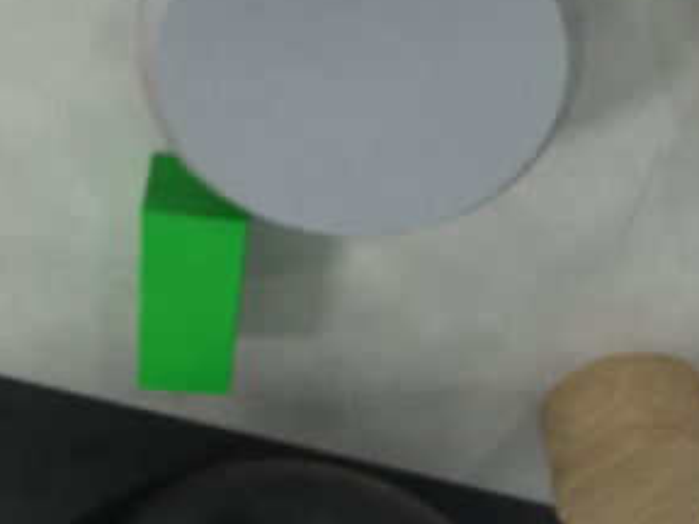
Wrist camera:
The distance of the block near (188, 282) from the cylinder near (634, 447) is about 13.0 centimetres.
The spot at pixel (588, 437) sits 28.9 centimetres from the camera.
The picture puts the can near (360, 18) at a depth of 18.3 centimetres.
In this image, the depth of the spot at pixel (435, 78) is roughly 19.2 centimetres.
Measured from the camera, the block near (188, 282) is 24.7 centimetres away.
